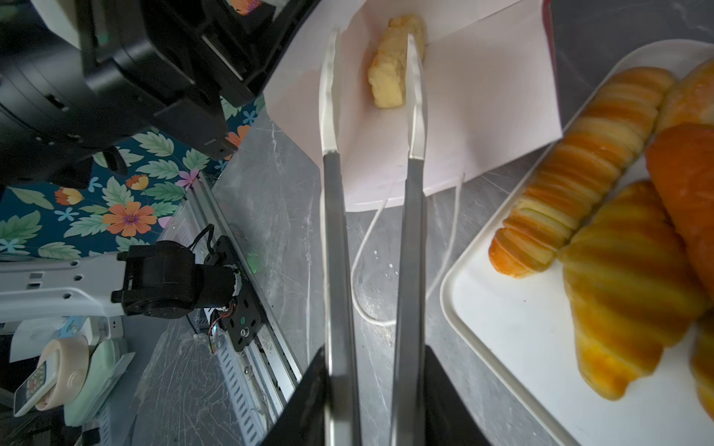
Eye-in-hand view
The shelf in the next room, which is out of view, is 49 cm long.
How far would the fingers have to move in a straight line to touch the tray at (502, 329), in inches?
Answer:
7.6 in
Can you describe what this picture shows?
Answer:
My gripper's two long metal fingers reach toward a small bread-like item in a white paper bag or box, with a white tray of golden breads on the right, a grey marbled surface below, and a floral fabric and another robot arm on the left.
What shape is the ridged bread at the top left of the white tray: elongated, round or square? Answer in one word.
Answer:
Elongated
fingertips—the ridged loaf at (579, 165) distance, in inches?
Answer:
9.0 in
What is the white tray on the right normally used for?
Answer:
Holding or serving food
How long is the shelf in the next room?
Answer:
The shelf in the next room is 49 cm long.
